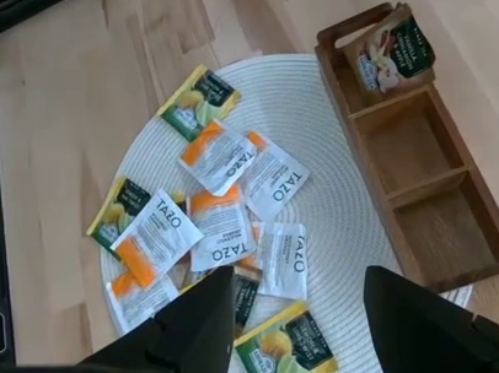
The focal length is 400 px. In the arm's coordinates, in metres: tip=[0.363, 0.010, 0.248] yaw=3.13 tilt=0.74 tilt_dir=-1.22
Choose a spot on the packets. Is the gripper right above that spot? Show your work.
Packets: pixel (226, 225)
Spot straight below the gripper: (374, 326)
Error right in the image ~ -0.128 m
Error up in the image ~ 0.094 m
Image right, in the arm's axes = (cos(yaw), sin(yaw)) = (cos(3.13), sin(3.13)) = (-1.000, 0.012)
Image up, in the arm's axes = (-sin(yaw), cos(yaw)) = (-0.012, -1.000)
Move = error right * image right + error up * image up = -0.128 * (-1.000, 0.012) + 0.094 * (-0.012, -1.000) = (0.127, -0.096) m
New position = tip + move = (0.363, 0.010) + (0.127, -0.096) = (0.490, -0.086) m
Distance to move = sqrt(0.127**2 + (-0.096)**2) = 0.159 m
Lined up (within 0.02 m)? 0.159 >= 0.02, so no
